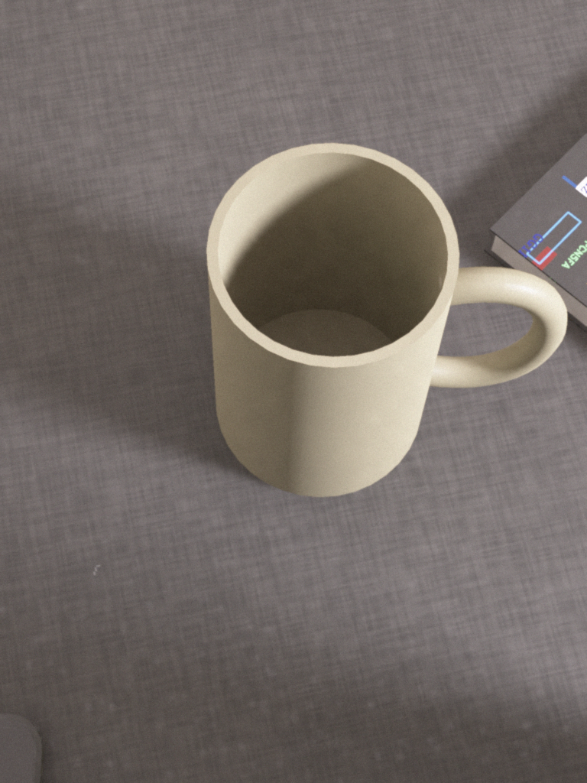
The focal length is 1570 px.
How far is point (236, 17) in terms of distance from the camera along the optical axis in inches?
22.52

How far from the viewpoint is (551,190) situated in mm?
529

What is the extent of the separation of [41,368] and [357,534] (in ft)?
0.384

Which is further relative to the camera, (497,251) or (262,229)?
(497,251)

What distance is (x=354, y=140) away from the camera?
55.3 cm

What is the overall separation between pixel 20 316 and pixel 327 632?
0.147 metres

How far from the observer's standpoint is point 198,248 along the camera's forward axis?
0.535 m

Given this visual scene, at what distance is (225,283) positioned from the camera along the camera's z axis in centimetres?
45.6

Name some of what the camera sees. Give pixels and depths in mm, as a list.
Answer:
- mug [345,291]: 508 mm

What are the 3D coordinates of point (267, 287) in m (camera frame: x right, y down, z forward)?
(-0.008, -0.033, 0.495)

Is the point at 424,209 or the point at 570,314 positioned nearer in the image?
the point at 424,209

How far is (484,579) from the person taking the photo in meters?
0.492

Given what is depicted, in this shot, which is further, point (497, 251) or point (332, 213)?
point (497, 251)

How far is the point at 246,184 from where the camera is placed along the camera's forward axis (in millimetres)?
427

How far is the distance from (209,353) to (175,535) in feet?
0.209

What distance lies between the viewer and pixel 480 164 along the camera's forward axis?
550 millimetres

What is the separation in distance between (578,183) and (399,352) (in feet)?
0.496

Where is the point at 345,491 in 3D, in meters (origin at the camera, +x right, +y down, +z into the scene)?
(0.016, 0.032, 0.499)
